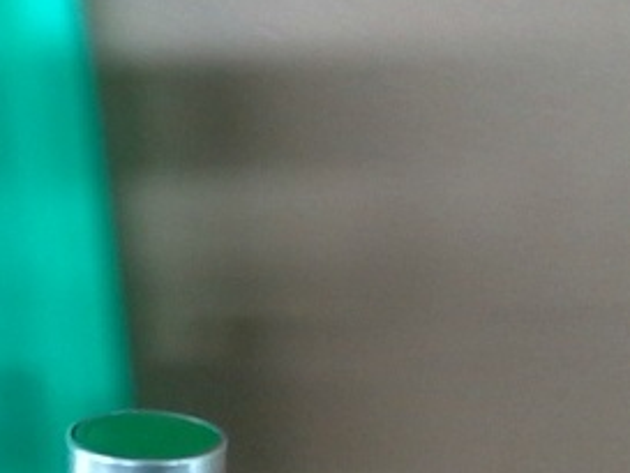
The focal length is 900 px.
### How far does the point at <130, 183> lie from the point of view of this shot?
~219 mm.

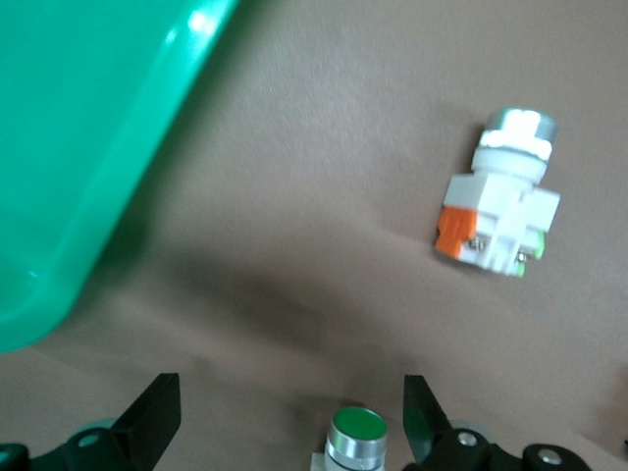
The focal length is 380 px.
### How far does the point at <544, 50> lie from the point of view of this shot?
~163 mm.

